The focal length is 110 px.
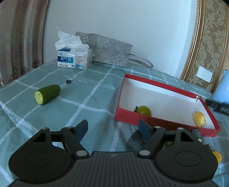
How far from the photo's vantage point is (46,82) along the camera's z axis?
279mm

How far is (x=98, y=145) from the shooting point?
157 mm

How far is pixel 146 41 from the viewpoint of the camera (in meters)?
0.699

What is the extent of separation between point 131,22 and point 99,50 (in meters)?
0.410

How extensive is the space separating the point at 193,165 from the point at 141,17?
857 mm

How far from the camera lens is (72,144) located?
69 mm

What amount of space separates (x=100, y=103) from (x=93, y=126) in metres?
0.074

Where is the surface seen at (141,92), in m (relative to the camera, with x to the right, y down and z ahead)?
(0.085, -0.009, 0.328)

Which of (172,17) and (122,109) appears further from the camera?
(172,17)

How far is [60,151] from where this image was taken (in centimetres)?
5.7

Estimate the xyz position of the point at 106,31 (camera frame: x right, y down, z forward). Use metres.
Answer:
(-0.059, -0.490, 0.715)

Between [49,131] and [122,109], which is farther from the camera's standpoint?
[122,109]

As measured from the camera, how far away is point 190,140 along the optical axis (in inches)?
2.66

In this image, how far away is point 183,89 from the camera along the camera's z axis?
0.458 metres

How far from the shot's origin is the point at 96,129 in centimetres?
18.6

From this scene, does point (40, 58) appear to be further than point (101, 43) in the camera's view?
Yes

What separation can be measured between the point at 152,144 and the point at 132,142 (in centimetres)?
8.4
